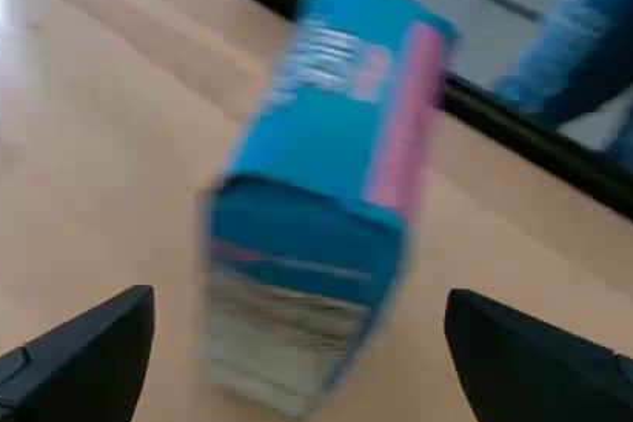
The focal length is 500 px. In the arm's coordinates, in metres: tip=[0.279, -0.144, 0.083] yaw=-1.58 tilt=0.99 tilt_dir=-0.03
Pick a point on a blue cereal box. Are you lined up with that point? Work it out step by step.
Blue cereal box: pixel (314, 199)
Going straight down, the gripper lands at: (298, 309)
Gap right in the picture ≈ -0.001 m
Gap up in the picture ≈ 0.004 m
Picture right, in the arm's axes = (cos(yaw), sin(yaw)) = (cos(-1.58), sin(-1.58)) = (-0.009, -1.000)
Picture up, in the arm's axes = (-sin(yaw), cos(yaw)) = (1.000, -0.009)
Move = gap right · picture right + gap up · picture up = -0.001 · (-0.009, -1.000) + 0.004 · (1.000, -0.009) = (0.004, 0.001) m
Target = tip + move = (0.279, -0.144) + (0.004, 0.001) = (0.283, -0.143) m
Distance to move = √(0.004² + 0.001²) = 0.004 m
Lined up (within 0.02 m)? 0.004 < 0.02, so yes
